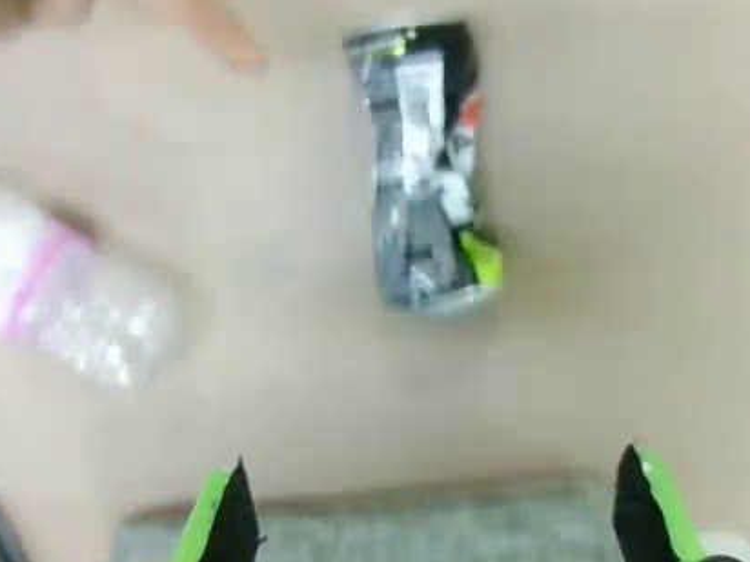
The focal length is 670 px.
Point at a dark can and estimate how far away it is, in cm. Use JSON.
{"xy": [423, 170], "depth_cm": 24.8}
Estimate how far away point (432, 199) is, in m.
0.251
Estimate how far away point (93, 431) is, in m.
0.323
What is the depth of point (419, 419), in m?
0.309
